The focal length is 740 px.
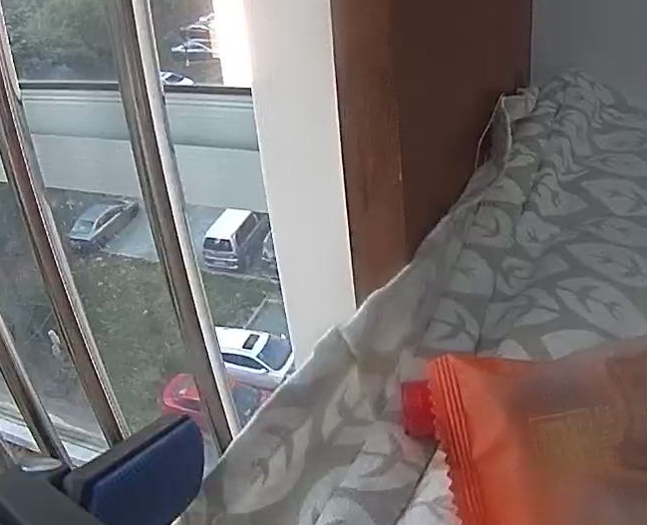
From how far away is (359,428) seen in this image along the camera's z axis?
19.8cm

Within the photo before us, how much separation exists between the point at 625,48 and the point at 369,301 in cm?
25.3

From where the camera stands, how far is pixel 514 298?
0.776 ft

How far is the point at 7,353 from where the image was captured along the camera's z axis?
0.916 m

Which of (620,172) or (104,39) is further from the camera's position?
(104,39)

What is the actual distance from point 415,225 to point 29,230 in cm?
66.0

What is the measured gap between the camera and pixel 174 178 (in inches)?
26.08

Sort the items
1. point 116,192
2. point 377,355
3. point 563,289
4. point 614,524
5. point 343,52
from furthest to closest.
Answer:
point 116,192 → point 563,289 → point 377,355 → point 343,52 → point 614,524

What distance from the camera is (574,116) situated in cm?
33.3

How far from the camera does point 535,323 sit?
226 mm

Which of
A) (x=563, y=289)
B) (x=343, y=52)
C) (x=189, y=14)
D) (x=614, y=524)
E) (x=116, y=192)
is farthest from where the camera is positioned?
(x=116, y=192)

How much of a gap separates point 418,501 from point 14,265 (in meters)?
0.786

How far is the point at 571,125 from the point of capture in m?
0.327

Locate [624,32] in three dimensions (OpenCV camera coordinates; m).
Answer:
(0.160, -0.126, 0.365)

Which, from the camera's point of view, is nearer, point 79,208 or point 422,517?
point 422,517

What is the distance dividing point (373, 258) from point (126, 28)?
439mm

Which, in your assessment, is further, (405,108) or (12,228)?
(12,228)

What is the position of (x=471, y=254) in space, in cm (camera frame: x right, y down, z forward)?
(5.0, -0.3, 24.7)

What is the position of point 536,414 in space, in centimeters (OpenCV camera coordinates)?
(5.0, 3.7, 16.9)

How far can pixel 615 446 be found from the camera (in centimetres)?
16.4

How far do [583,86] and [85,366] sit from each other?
73.2cm

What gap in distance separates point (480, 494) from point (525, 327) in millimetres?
75

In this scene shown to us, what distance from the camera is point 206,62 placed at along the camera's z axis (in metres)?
0.640
